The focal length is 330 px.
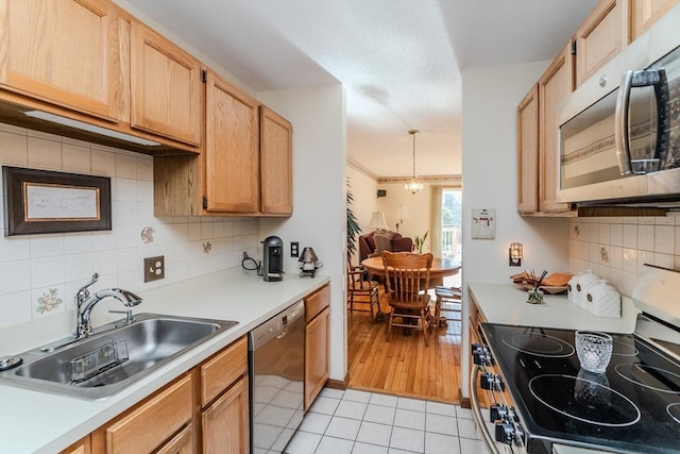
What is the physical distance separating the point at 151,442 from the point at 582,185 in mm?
1557

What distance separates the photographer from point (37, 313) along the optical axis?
1217 millimetres

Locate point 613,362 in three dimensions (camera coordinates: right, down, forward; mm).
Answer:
(904, 446, 1089)

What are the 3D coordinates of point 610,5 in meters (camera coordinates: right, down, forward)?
(0.87, -0.71, 1.06)

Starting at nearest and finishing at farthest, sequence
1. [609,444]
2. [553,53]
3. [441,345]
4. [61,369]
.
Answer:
[609,444]
[61,369]
[553,53]
[441,345]

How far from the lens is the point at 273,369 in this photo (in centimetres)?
163

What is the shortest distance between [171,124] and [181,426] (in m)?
1.17

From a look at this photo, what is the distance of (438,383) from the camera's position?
2.60m

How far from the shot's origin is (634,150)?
78 centimetres

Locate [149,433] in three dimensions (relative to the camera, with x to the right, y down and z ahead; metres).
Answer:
(-0.54, 0.58, 0.93)

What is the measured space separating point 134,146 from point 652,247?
2.30 m

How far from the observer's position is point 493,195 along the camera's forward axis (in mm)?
2234

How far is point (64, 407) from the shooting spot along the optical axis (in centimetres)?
80

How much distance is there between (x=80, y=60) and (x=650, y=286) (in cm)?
218

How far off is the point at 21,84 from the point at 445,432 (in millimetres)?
2481

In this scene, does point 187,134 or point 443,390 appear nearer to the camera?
point 187,134

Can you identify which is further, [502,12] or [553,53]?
[553,53]

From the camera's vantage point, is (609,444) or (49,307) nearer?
(609,444)

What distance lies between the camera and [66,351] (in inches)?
45.5

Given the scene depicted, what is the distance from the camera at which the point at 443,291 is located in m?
3.56

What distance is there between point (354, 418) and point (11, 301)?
73.8 inches

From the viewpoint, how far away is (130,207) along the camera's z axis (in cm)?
161

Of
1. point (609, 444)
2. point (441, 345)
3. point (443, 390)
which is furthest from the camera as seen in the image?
point (441, 345)
